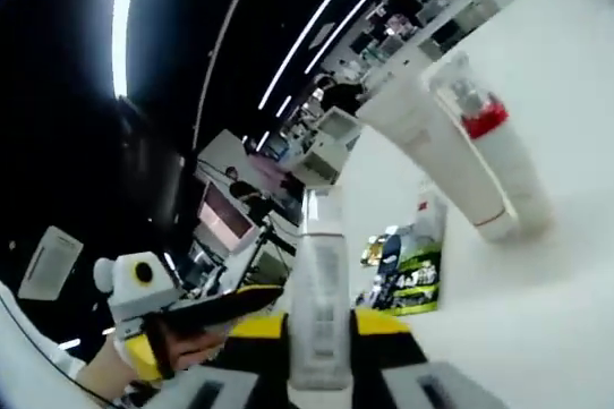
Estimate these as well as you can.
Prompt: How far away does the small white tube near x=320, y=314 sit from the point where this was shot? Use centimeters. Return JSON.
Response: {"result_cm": 9.9}

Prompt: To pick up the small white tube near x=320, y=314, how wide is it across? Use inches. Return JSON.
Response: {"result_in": 1.0}

